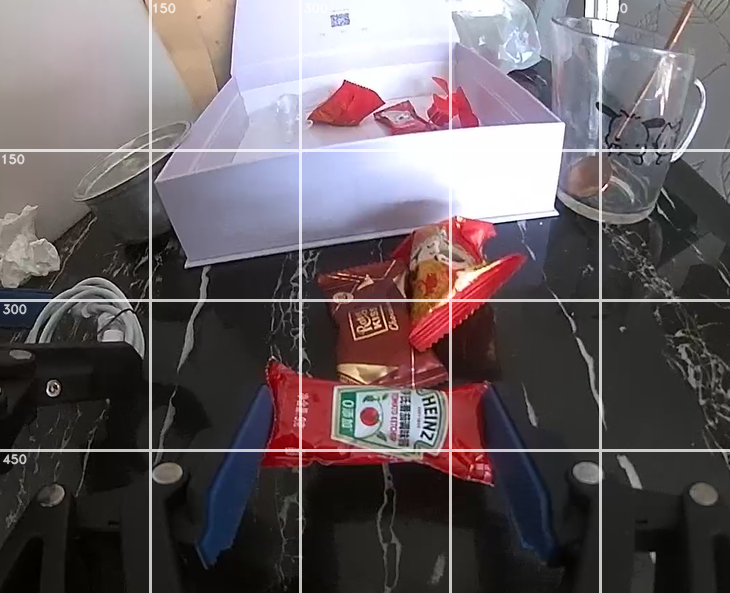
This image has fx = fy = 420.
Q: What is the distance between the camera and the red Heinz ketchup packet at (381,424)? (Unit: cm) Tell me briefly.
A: Looks like 11.8cm.
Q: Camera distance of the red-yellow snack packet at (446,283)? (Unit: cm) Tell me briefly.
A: About 15.6cm from the camera.
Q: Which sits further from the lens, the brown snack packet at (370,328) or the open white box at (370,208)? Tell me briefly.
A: The open white box, it's more distant.
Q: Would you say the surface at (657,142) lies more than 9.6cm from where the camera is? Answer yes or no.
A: Yes
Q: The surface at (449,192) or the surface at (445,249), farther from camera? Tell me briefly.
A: The more distant is the surface at (449,192).
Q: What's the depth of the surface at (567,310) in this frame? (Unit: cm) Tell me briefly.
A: I'd say 18.0cm.
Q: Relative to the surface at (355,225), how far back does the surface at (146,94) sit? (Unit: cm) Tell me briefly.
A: Roughly 12.9cm.
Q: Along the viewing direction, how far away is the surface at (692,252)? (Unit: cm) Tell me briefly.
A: It's about 19.2cm away.
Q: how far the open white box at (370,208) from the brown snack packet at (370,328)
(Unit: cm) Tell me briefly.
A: Straight line: 7.6cm.
